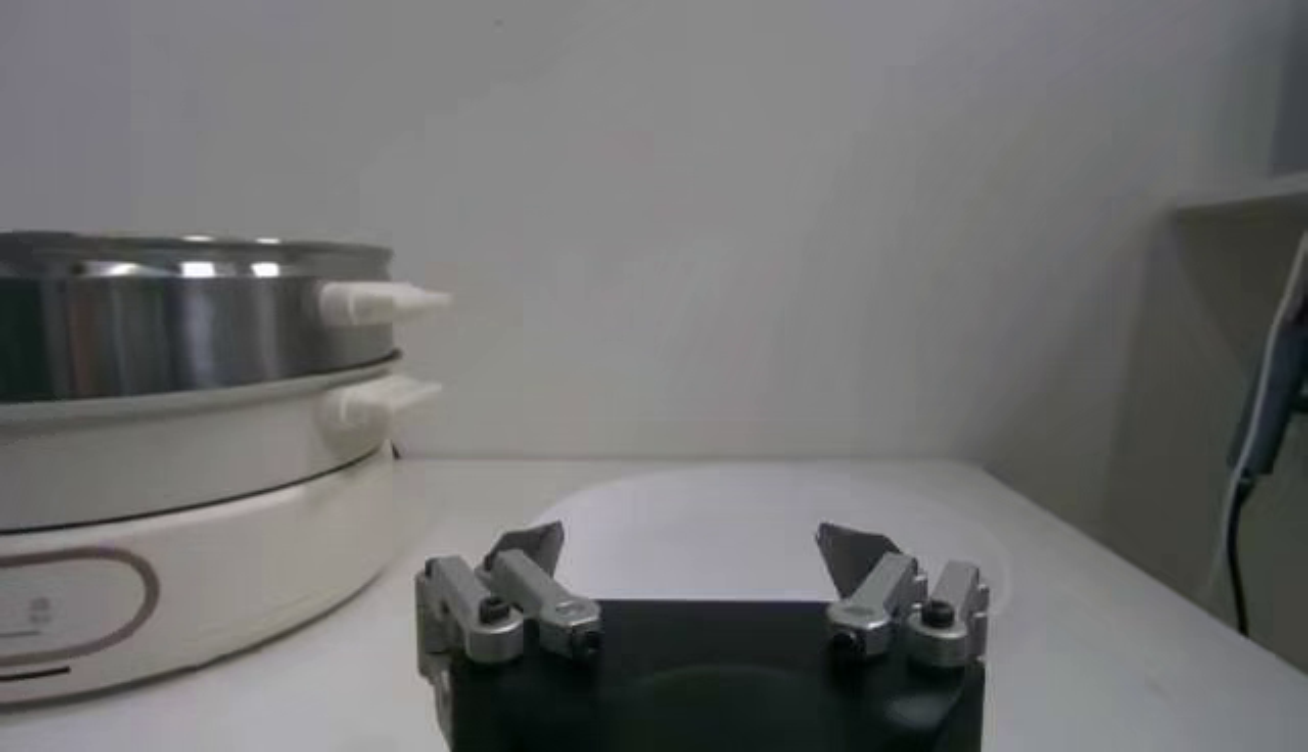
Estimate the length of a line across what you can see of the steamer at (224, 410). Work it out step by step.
True size ~ 21.6 cm
Edge pixels: (224, 238), (224, 656)
Apparent size = 656 - 238 = 418 px
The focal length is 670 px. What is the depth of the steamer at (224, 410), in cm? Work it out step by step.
Depth = focal length * true size / apparent size = 670 * 21.6 / 418 = 34.6 cm
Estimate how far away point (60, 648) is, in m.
0.309
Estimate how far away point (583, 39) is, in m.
0.688
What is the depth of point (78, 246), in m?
0.294
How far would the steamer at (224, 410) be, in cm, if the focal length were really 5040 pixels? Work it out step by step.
Depth = focal length * true size / apparent size = 5040 * 21.6 / 418 = 260.4 cm
